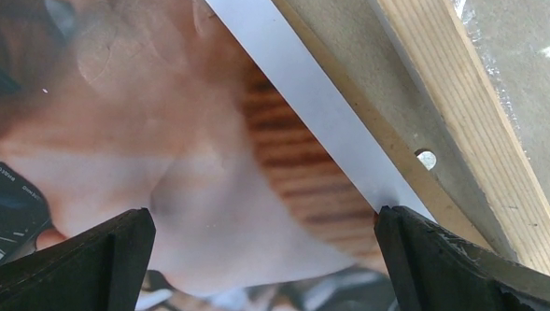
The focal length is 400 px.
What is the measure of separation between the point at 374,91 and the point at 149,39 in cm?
7.5

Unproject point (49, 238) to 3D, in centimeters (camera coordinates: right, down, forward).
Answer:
(-9.2, 3.4, 16.6)

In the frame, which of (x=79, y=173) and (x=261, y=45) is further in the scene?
(x=79, y=173)

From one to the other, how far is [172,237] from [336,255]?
0.07 m

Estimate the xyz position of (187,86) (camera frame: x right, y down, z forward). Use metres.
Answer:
(-0.029, -0.023, 0.134)

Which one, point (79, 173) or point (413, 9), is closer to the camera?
point (413, 9)

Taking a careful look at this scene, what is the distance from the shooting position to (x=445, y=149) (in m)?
0.14

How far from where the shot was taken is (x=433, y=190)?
0.473 ft

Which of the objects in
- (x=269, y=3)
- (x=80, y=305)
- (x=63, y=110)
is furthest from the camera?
(x=63, y=110)

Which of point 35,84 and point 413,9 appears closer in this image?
point 413,9

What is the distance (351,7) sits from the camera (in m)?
0.12

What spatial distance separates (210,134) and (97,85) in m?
0.04

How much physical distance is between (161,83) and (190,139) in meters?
0.02

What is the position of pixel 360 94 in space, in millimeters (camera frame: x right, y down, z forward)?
(28, -20, 132)

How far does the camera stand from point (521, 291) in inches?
2.81

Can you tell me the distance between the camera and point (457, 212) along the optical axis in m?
0.15

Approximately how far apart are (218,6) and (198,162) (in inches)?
2.15

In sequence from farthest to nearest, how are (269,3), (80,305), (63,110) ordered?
(63,110) → (269,3) → (80,305)

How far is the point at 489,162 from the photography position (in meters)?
0.12

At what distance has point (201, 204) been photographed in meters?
0.15

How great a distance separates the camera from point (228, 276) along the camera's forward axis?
6.62 inches

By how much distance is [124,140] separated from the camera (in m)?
0.14

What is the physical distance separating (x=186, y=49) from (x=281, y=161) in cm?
4.9
